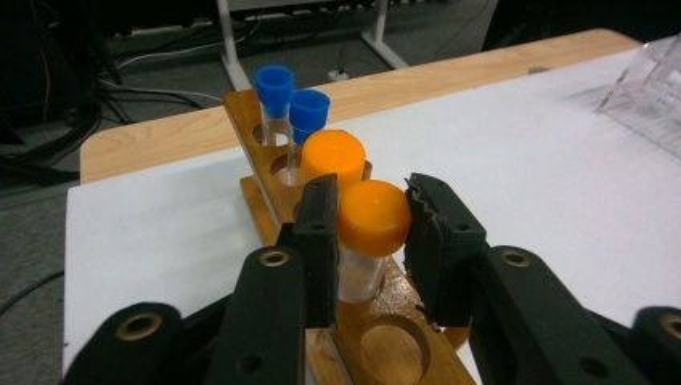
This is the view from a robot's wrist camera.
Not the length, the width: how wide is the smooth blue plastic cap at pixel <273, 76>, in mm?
Somewhere near 16 millimeters.
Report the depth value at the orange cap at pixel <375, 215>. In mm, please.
Roughly 91 millimeters from the viewpoint.
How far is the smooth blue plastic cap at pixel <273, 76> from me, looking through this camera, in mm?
Somewhere near 155 millimeters.
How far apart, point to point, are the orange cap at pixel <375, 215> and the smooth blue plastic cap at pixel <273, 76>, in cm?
Around 9.5 centimeters.
